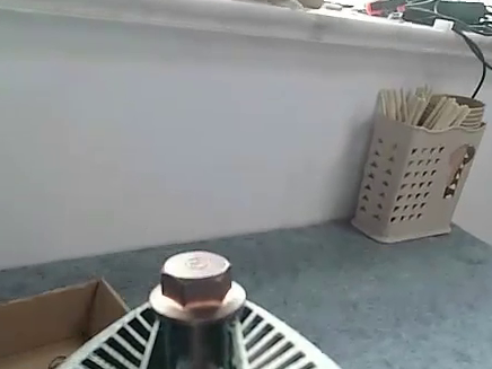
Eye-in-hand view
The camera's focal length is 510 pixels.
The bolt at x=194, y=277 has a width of 16mm.
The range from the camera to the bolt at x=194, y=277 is 114mm.
